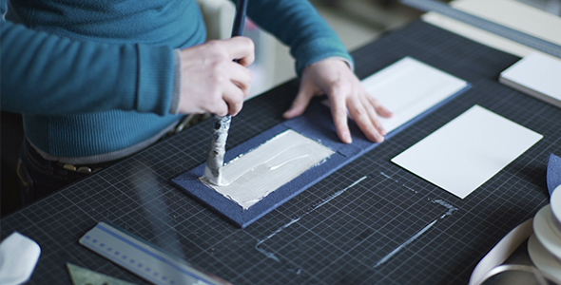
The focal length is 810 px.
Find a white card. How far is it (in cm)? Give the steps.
Pixel: (468, 151)
Endpoints: (397, 164), (542, 136)
Size in the image = √((542 - 397)² + (164 - 136)²) = 148 px
Real size ≈ 23.3 cm
Distance from the camera = focal length × real size / size in the image = 810 × 23.3 / 148 = 127.5 cm
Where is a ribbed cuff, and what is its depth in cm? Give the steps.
Pixel: (155, 79)
Endpoints: (154, 112), (156, 47)
Size in the image = √((156 - 154)² + (112 - 47)²) = 65 px
Real size ≈ 8.6 cm
Distance from the camera = focal length × real size / size in the image = 810 × 8.6 / 65 = 107.2 cm
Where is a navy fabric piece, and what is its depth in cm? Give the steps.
Pixel: (303, 181)
Endpoints: (201, 201), (469, 85)
Size in the image = √((469 - 201)² + (201 - 85)²) = 292 px
Real size ≈ 44.1 cm
Distance from the camera = focal length × real size / size in the image = 810 × 44.1 / 292 = 122.3 cm
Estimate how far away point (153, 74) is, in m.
1.058
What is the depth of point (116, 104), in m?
1.061
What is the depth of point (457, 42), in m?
1.596
